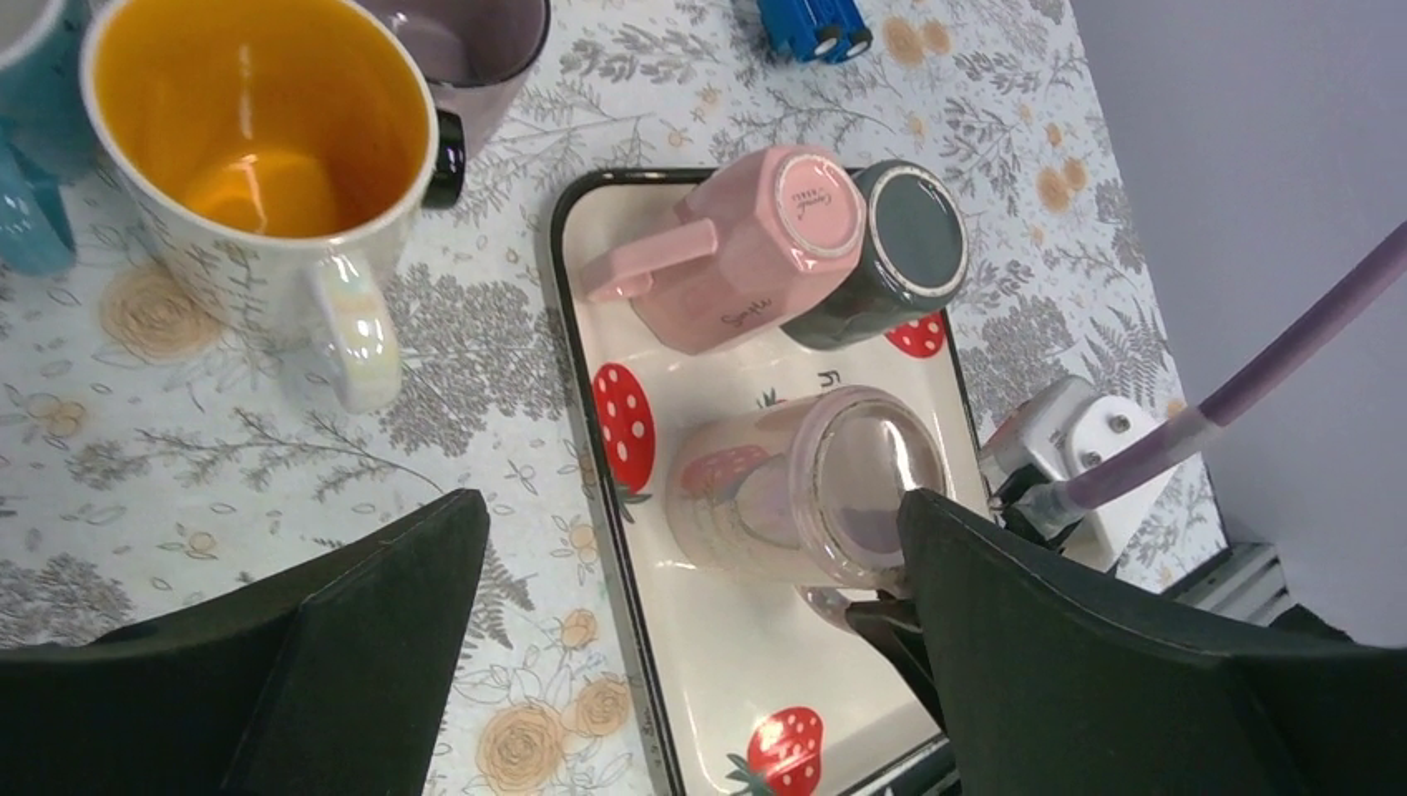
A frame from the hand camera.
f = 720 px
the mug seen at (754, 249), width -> 0.072 m
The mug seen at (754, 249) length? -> 0.124 m
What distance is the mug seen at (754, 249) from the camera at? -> 0.300 m
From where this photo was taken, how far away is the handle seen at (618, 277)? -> 0.317 m
